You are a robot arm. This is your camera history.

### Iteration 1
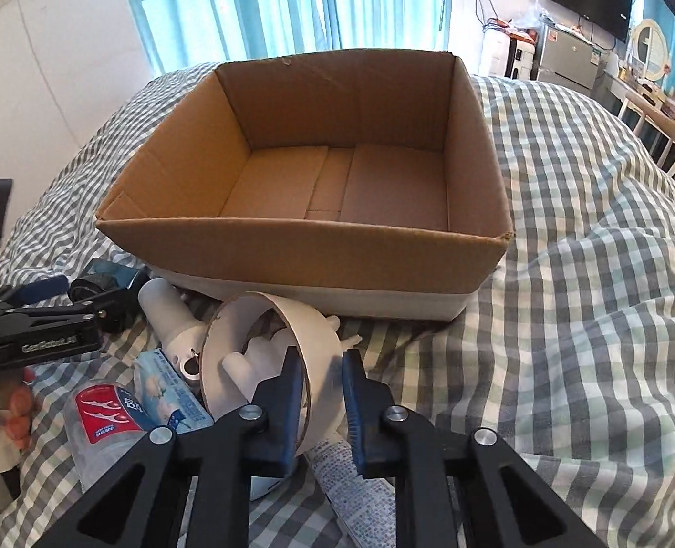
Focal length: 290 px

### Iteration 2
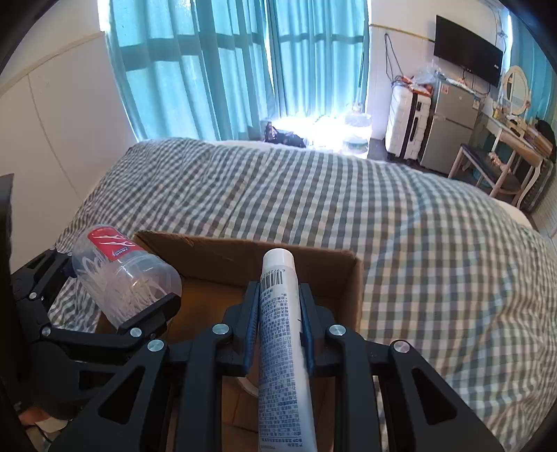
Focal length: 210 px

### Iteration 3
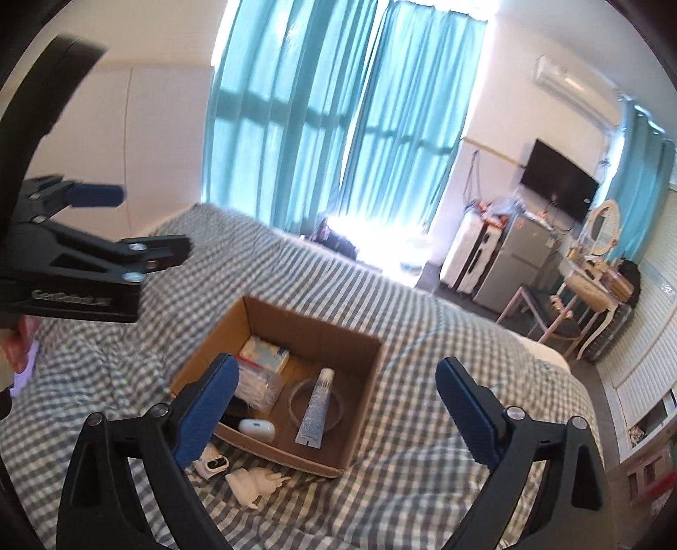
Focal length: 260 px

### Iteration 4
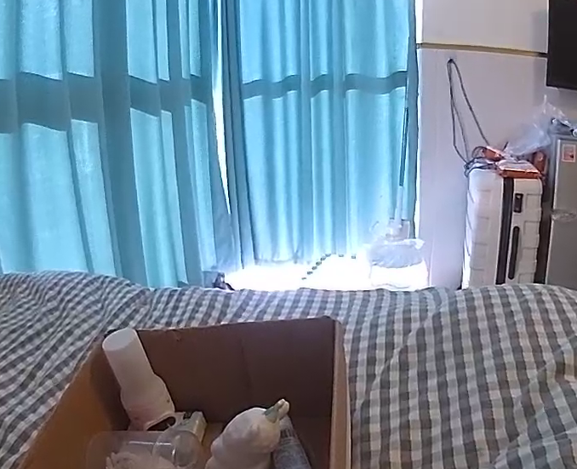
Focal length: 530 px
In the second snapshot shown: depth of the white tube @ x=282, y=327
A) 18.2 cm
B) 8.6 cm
B) 8.6 cm
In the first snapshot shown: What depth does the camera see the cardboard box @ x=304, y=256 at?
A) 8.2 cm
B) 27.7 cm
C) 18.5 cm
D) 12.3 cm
D) 12.3 cm
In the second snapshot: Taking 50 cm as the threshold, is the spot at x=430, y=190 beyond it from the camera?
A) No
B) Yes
A) No
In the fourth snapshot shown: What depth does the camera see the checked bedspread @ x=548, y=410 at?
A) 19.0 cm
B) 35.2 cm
B) 35.2 cm
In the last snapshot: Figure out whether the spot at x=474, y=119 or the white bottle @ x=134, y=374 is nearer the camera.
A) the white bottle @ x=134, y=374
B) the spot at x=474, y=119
A) the white bottle @ x=134, y=374
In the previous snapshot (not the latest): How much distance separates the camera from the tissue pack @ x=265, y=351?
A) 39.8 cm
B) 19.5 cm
A) 39.8 cm
